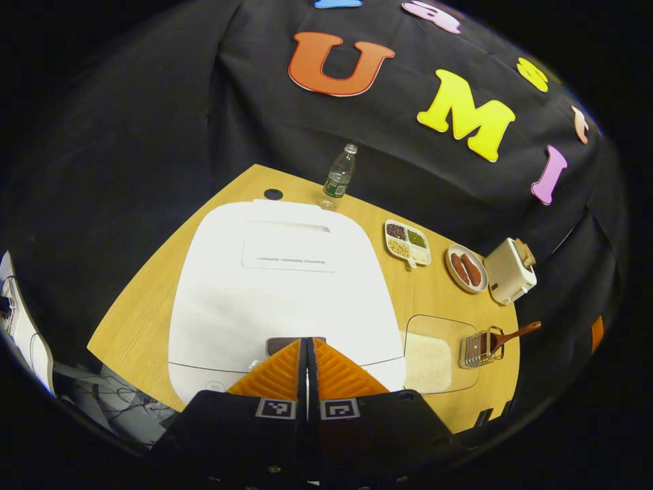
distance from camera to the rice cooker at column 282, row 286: 18.0 cm
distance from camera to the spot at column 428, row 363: 30.3 cm
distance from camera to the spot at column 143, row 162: 43.3 cm
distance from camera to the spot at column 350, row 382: 8.8 cm
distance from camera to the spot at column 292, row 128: 58.2 cm
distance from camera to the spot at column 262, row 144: 62.9 cm
